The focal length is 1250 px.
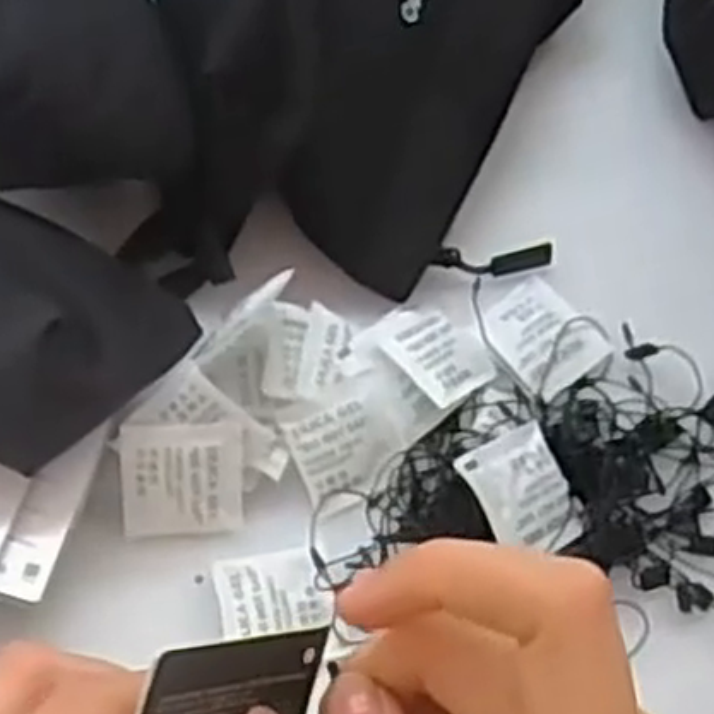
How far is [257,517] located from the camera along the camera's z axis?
425 mm

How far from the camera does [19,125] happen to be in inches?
16.08

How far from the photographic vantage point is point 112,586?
1.325 ft

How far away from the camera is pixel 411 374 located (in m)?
0.44

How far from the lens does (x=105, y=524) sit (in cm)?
41.4

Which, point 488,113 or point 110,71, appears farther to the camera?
point 488,113

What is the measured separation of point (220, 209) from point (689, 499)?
19.3cm

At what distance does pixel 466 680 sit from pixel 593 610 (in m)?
0.04

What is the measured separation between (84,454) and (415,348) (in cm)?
12.3

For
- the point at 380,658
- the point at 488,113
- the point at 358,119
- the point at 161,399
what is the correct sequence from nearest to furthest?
1. the point at 380,658
2. the point at 161,399
3. the point at 358,119
4. the point at 488,113

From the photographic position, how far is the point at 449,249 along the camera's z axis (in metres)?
0.48

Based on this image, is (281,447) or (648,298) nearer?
(281,447)

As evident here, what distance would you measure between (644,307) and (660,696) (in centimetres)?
14.4

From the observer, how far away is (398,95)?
1.502 ft

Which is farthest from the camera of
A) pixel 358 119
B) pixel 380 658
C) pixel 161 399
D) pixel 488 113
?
pixel 488 113

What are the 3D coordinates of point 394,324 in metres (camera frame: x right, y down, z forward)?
(0.013, -0.011, 0.455)

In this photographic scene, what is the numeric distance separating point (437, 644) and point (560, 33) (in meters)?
0.36

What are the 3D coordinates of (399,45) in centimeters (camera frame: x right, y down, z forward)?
(1.4, -11.0, 45.8)

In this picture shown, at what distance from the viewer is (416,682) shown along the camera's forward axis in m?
0.23

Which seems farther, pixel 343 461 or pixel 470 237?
pixel 470 237

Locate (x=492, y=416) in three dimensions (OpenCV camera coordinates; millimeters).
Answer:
(47, 22, 448)

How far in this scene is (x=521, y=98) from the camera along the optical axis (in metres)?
0.52
